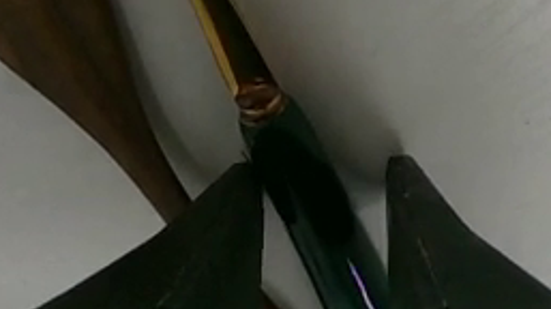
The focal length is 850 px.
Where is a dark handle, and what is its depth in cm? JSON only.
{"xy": [341, 262], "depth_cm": 15.4}
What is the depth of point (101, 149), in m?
0.148
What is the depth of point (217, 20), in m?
0.132
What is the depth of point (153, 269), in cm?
9.4
